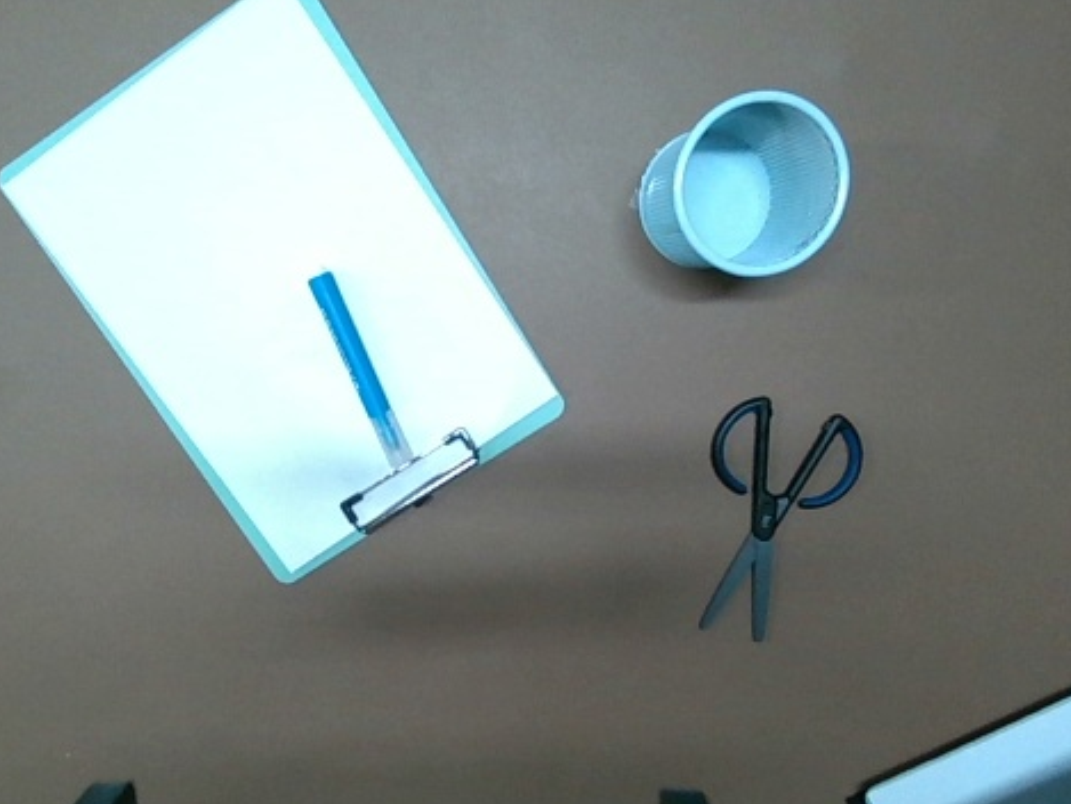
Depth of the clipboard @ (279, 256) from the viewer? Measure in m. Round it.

0.54 m

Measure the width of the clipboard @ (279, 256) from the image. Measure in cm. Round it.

22 cm

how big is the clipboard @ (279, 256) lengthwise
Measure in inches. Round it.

12 in

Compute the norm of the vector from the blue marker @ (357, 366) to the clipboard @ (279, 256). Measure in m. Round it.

0.08 m

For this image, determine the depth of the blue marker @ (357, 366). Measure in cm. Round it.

54 cm

